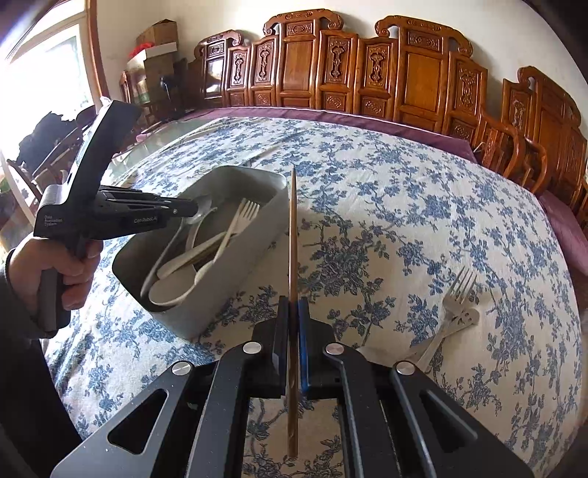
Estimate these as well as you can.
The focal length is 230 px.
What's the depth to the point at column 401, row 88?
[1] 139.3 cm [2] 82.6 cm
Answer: [2] 82.6 cm
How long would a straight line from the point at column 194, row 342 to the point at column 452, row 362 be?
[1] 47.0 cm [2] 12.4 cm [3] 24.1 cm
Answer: [3] 24.1 cm
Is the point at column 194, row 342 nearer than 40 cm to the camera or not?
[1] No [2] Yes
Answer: [2] Yes
